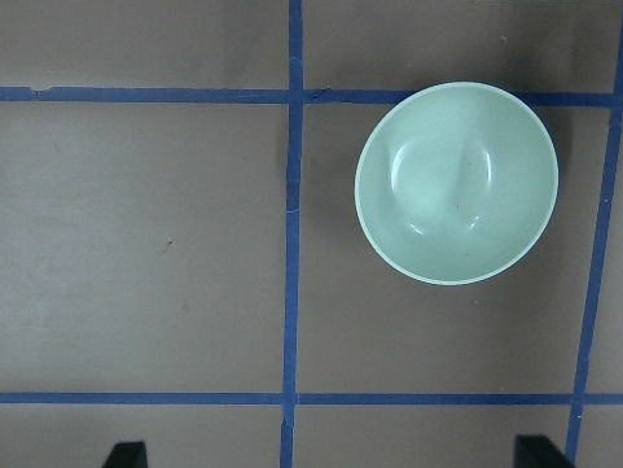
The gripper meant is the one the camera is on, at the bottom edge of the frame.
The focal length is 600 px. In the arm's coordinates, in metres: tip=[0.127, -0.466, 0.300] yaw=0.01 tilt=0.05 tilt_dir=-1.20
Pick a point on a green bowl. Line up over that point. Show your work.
Green bowl: pixel (457, 180)
Going straight down, the gripper lands at: (292, 249)
Error right in the picture: about 0.125 m
Error up in the picture: about 0.050 m
Picture right, in the arm's axes = (cos(yaw), sin(yaw)) = (cos(0.01), sin(0.01)) = (1.000, 0.010)
Picture up, in the arm's axes = (-sin(yaw), cos(yaw)) = (-0.010, 1.000)
Move = error right * picture right + error up * picture up = 0.125 * (1.000, 0.010) + 0.050 * (-0.010, 1.000) = (0.124, 0.051) m
New position = tip + move = (0.127, -0.466) + (0.124, 0.051) = (0.251, -0.415) m
Distance to move = sqrt(0.124^2 + 0.051^2) = 0.134 m
Lined up to begin with (within 0.02 m)? 0.134 >= 0.02, so no
